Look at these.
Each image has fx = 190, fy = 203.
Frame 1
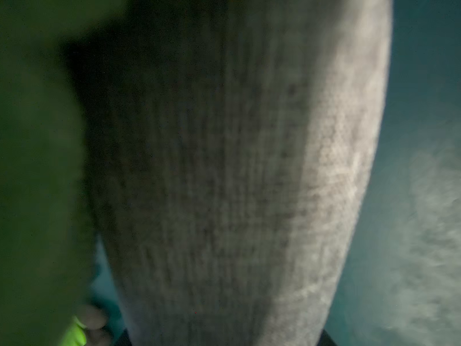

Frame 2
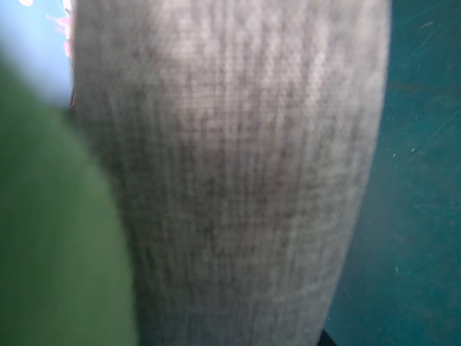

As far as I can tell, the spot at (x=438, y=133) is 16 centimeters from the camera.
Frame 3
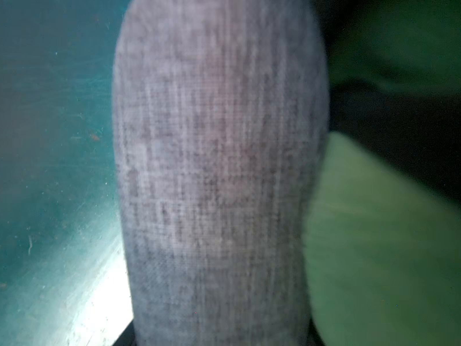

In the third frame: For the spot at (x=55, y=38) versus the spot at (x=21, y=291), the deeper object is the spot at (x=55, y=38).
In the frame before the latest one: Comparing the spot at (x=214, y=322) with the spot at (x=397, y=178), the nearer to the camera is the spot at (x=214, y=322).
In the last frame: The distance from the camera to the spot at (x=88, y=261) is 18 centimeters.
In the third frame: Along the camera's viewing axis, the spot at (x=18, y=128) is 16 centimeters out.
